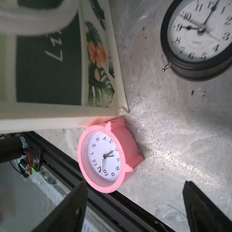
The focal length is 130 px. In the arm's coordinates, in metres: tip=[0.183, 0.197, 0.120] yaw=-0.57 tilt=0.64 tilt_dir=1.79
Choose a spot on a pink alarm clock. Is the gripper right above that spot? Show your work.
Pink alarm clock: pixel (105, 160)
Going straight down, the gripper lands at: (169, 149)
Gap right in the image ≈ -0.106 m
Gap up in the image ≈ -0.030 m
Image right, in the arm's axes = (cos(yaw), sin(yaw)) = (cos(-0.57), sin(-0.57)) = (0.842, -0.540)
Image up, in the arm's axes = (-sin(yaw), cos(yaw)) = (0.540, 0.842)
Move = gap right × image right + gap up × image up = -0.106 × (0.842, -0.540) + (-0.030) × (0.540, 0.842) = (-0.105, 0.032) m
Goal = tip + move = (0.183, 0.197) + (-0.105, 0.032) = (0.078, 0.229) m
Length of the move = √((-0.105)² + 0.032²) = 0.110 m
Lined up (within 0.02 m)? 0.110 ≥ 0.02, so no
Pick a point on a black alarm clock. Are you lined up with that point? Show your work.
Black alarm clock: pixel (202, 33)
Going straight down, the gripper lands at: (169, 149)
Gap right in the image ≈ 0.042 m
Gap up in the image ≈ 0.131 m
Image right, in the arm's axes = (cos(yaw), sin(yaw)) = (cos(-0.57), sin(-0.57)) = (0.842, -0.540)
Image up, in the arm's axes = (-sin(yaw), cos(yaw)) = (0.540, 0.842)
Move = gap right × image right + gap up × image up = 0.042 × (0.842, -0.540) + 0.131 × (0.540, 0.842) = (0.106, 0.088) m
Goal = tip + move = (0.183, 0.197) + (0.106, 0.088) = (0.289, 0.285) m
Length of the move = √(0.106² + 0.088²) = 0.138 m
Lined up (within 0.02 m)? 0.138 ≥ 0.02, so no
